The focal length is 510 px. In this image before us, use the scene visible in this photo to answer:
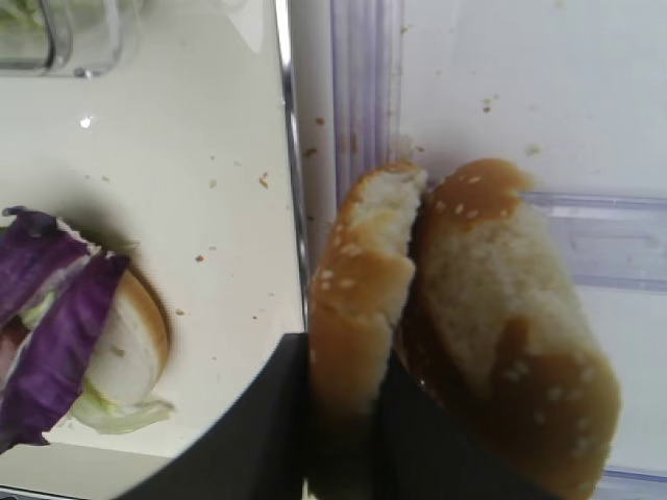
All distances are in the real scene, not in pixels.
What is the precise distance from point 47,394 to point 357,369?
15.2 centimetres

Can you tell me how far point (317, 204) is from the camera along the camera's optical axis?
0.180 metres

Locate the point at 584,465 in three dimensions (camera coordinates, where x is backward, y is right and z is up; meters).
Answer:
(-0.095, 0.046, -0.043)

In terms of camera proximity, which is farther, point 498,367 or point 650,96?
point 650,96

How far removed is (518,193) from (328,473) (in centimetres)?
7.6

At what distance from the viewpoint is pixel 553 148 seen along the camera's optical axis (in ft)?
0.511

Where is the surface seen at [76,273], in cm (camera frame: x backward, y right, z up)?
(-17.9, -9.1, -1.4)

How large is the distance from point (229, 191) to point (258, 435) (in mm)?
116

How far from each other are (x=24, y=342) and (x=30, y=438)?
5.4 centimetres

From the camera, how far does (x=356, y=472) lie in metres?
0.097

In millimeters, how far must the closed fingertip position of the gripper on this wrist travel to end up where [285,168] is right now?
71

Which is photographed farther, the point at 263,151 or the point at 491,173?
the point at 263,151

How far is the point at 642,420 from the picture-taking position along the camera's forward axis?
0.207 meters

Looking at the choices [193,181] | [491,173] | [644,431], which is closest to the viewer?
[491,173]

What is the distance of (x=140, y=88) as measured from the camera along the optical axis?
6.50 inches

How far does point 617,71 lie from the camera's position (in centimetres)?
14.2

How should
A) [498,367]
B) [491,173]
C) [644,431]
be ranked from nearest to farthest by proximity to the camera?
[498,367] → [491,173] → [644,431]

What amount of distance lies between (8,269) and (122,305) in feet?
0.133

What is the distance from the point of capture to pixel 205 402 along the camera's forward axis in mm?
244

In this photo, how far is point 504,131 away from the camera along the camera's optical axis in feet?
0.511

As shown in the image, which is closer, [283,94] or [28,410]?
[283,94]

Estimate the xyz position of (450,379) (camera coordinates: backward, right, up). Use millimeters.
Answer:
(-111, 25, -32)

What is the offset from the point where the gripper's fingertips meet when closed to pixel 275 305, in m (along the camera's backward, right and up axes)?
(-0.083, -0.024, -0.004)

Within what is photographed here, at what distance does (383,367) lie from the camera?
9.2 cm

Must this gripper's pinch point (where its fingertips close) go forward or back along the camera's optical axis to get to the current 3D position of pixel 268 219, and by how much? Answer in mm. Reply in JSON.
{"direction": "forward", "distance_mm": 62}

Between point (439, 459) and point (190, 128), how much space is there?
135 millimetres

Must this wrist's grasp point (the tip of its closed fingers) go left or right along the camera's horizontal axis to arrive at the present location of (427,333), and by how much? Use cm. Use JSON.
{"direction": "right", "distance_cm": 2.2}
